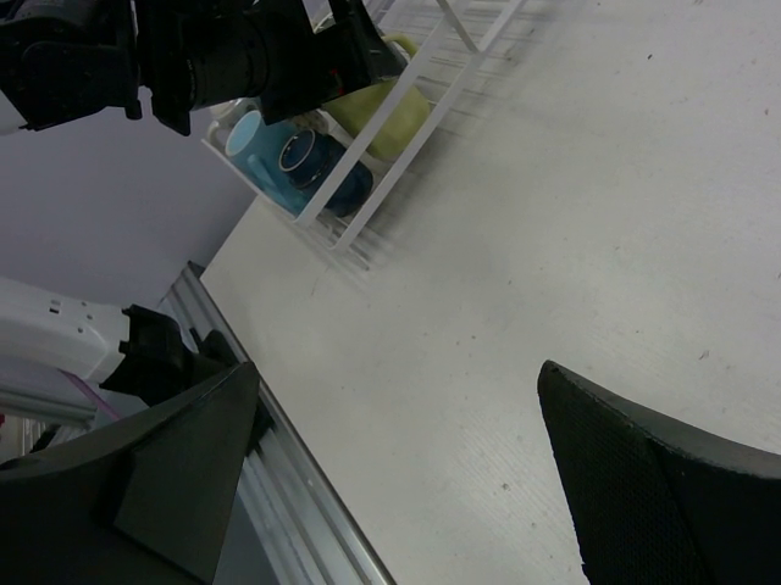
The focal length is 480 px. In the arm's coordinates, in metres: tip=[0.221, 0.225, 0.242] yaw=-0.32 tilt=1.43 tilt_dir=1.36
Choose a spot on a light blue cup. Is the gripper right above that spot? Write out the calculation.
Light blue cup: at (253, 146)
Spot straight below the gripper: (607, 467)
Error right in the image ≈ -0.242 m
Error up in the image ≈ 0.315 m
Image right, in the arm's axes = (cos(yaw), sin(yaw)) = (cos(-0.32), sin(-0.32)) = (0.949, -0.315)
Image up, in the arm's axes = (-sin(yaw), cos(yaw)) = (0.315, 0.949)
Move = error right * image right + error up * image up = -0.242 * (0.949, -0.315) + 0.315 * (0.315, 0.949) = (-0.130, 0.375) m
New position = tip + move = (0.221, 0.225) + (-0.130, 0.375) = (0.091, 0.600) m
Length of the move = sqrt((-0.130)^2 + 0.375^2) = 0.397 m
Lined up (within 0.02 m)? 0.397 >= 0.02, so no
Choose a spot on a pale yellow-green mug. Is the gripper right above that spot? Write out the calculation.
Pale yellow-green mug: at (354, 109)
Spot straight below the gripper: (607, 467)
Error right in the image ≈ -0.136 m
Error up in the image ≈ 0.325 m
Image right, in the arm's axes = (cos(yaw), sin(yaw)) = (cos(-0.32), sin(-0.32)) = (0.949, -0.315)
Image up, in the arm's axes = (-sin(yaw), cos(yaw)) = (0.315, 0.949)
Move = error right * image right + error up * image up = -0.136 * (0.949, -0.315) + 0.325 * (0.315, 0.949) = (-0.027, 0.351) m
New position = tip + move = (0.221, 0.225) + (-0.027, 0.351) = (0.194, 0.576) m
Length of the move = sqrt((-0.027)^2 + 0.351^2) = 0.352 m
Lined up (within 0.02 m)? 0.352 >= 0.02, so no
